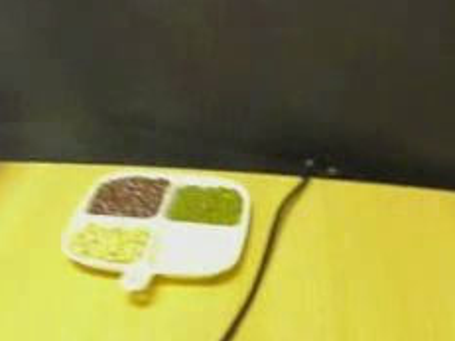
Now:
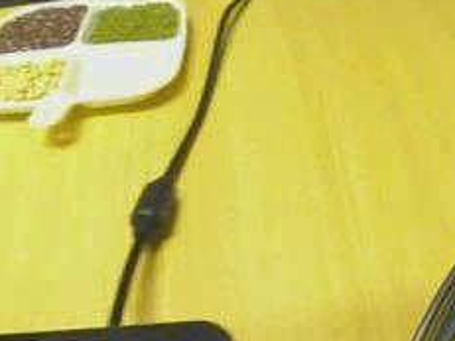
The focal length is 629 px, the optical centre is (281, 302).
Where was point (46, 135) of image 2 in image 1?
[130, 295]
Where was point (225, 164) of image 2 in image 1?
[266, 340]
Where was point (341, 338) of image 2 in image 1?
out of view
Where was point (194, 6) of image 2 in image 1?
[256, 195]
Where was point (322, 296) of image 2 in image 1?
out of view
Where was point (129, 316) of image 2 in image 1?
out of view
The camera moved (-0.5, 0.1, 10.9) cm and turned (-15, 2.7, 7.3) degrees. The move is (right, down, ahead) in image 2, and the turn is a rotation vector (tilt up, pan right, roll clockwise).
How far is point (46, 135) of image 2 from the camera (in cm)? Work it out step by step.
Match in image 1: (130, 295)
Lens distortion: too large to triangulate
Depth by eye: about 37.9 cm
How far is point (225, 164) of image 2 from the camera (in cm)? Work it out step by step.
Match in image 1: (266, 340)
Lens distortion: too large to triangulate
Depth by eye: about 36.4 cm
